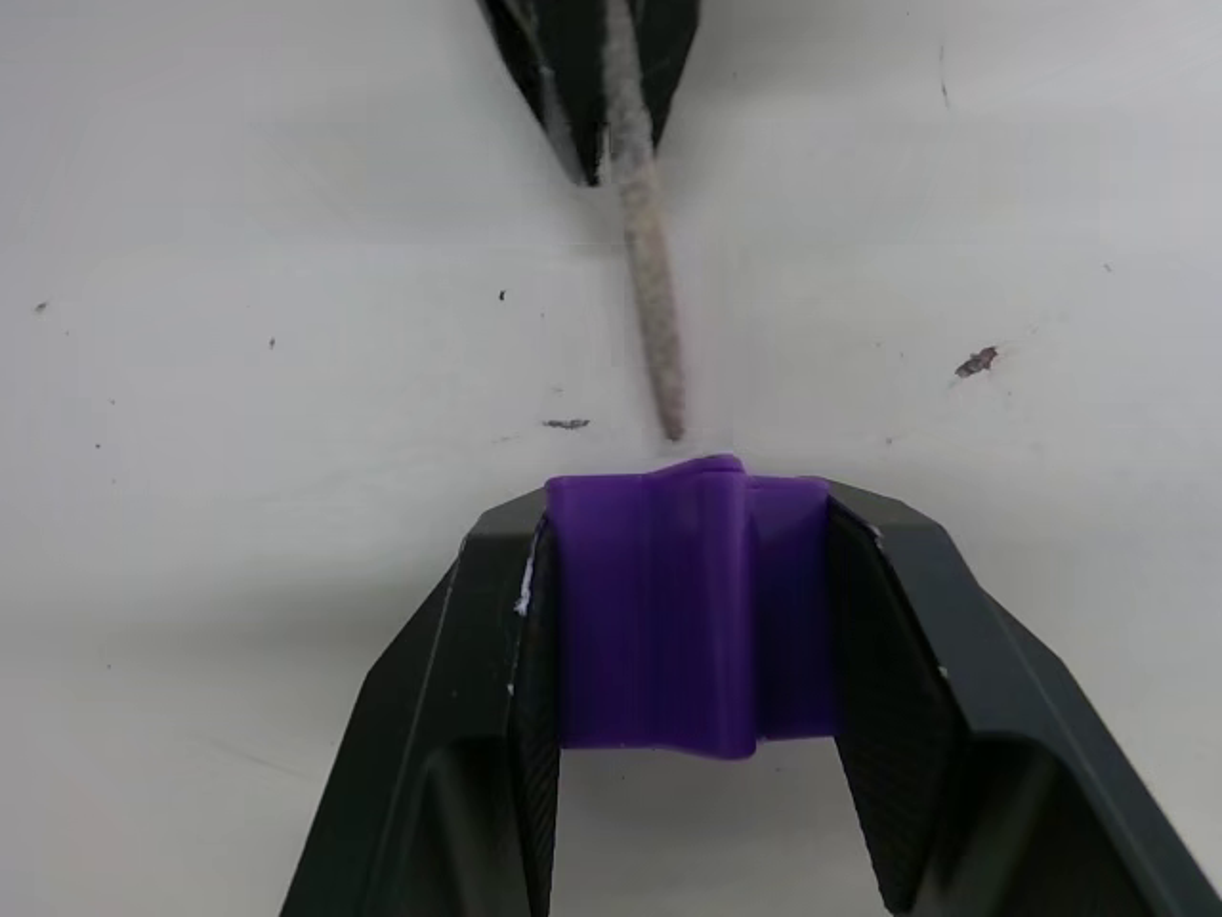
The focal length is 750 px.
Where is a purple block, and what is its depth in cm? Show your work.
Pixel: (694, 602)
Endpoints: (686, 464), (696, 752)
Size in the image = sqrt((696 - 686)^2 + (752 - 464)^2) = 288 px
Actual size ≈ 2.9 cm
Distance from the camera = focal length * actual size / size in the image = 750 * 2.9 / 288 = 7.6 cm
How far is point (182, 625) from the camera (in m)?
0.10
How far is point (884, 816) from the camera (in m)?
0.07
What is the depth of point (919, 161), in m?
0.12
